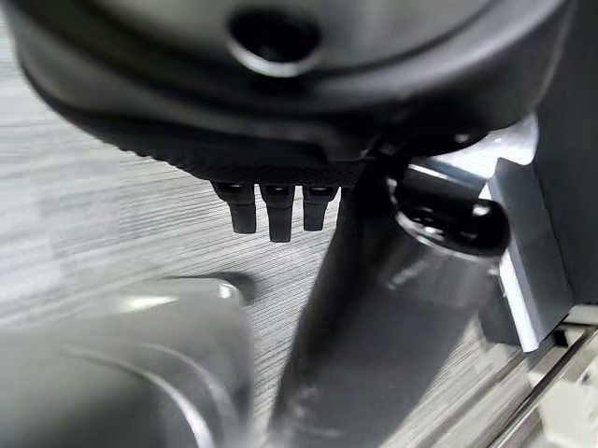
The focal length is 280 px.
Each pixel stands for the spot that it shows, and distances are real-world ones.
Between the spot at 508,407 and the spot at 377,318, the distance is 43 in.
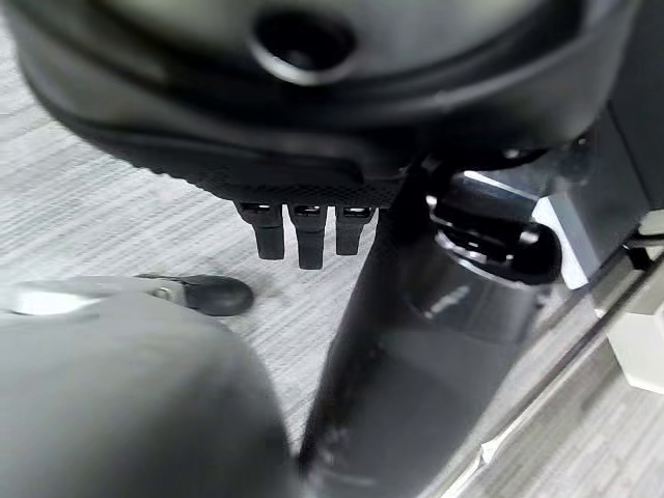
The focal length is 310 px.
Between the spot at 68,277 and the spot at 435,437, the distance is 25 in.
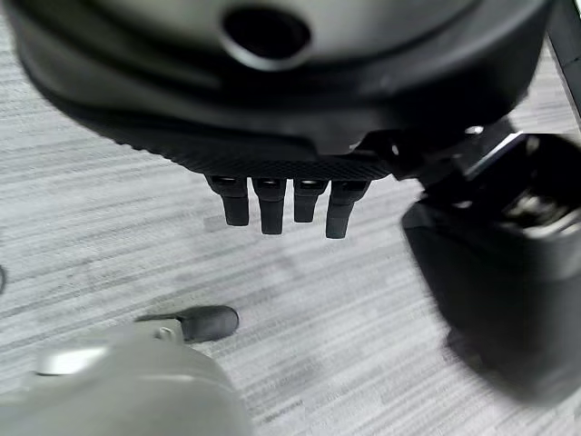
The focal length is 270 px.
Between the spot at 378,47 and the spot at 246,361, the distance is 24 in.
